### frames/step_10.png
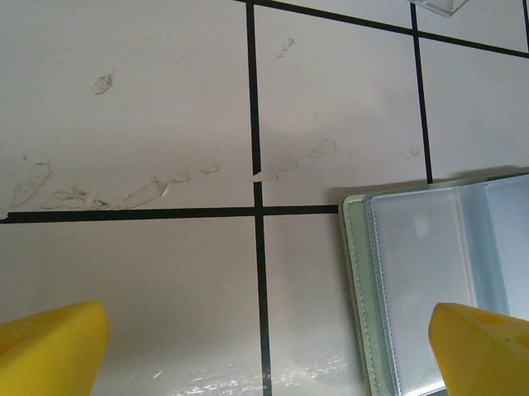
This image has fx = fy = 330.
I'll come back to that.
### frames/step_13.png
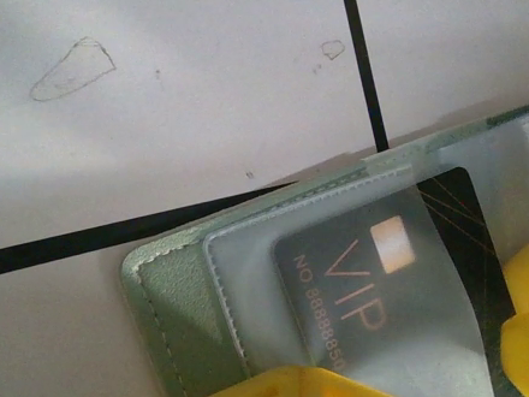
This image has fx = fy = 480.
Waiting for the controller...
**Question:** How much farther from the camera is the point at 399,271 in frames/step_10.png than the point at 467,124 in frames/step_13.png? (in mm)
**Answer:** 28 mm

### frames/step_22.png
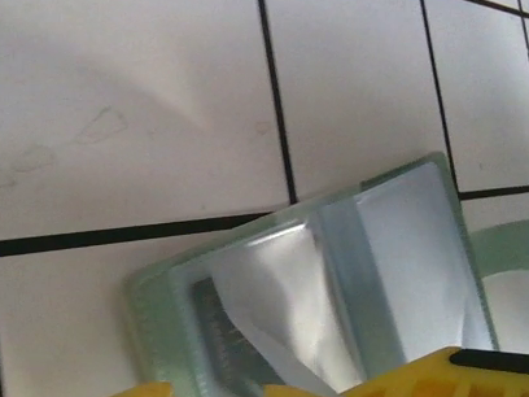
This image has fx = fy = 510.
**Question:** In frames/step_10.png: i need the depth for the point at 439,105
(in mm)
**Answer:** 186 mm

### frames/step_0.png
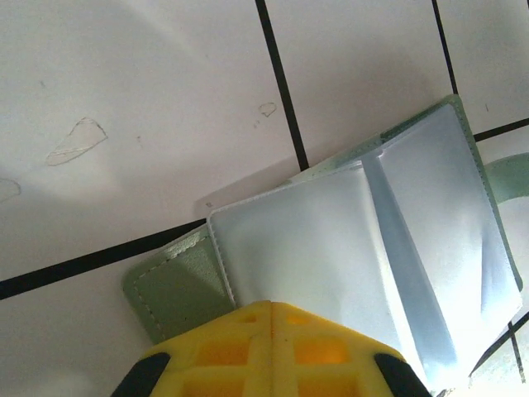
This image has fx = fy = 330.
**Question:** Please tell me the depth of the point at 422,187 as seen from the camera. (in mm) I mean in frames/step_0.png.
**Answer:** 122 mm

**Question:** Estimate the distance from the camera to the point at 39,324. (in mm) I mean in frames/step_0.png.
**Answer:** 74 mm

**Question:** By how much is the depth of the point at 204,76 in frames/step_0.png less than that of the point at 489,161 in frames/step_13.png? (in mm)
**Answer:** 25 mm

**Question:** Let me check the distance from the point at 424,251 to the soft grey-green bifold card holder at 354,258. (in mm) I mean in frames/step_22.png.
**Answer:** 38 mm

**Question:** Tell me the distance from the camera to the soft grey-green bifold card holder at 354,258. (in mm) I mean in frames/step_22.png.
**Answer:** 174 mm

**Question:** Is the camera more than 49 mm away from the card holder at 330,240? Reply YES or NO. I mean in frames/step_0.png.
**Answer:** YES

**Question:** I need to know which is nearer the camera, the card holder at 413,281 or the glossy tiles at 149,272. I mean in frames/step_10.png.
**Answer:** the glossy tiles

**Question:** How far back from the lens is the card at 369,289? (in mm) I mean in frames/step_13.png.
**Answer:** 99 mm

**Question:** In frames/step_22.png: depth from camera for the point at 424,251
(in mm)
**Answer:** 197 mm

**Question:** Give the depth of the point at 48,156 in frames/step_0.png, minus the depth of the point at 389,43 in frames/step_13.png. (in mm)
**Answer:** -41 mm

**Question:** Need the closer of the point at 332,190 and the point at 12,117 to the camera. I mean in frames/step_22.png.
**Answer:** the point at 12,117

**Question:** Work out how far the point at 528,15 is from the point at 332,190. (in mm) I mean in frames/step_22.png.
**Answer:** 210 mm

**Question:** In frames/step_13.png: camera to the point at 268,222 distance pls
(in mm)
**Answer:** 94 mm

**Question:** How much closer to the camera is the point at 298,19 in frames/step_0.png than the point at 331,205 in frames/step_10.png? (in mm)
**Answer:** 39 mm

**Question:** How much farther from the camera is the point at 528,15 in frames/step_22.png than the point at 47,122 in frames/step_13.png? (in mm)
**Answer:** 236 mm

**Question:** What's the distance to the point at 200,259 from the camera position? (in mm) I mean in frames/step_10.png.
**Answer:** 133 mm

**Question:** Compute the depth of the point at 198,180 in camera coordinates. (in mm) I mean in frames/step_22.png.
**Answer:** 152 mm

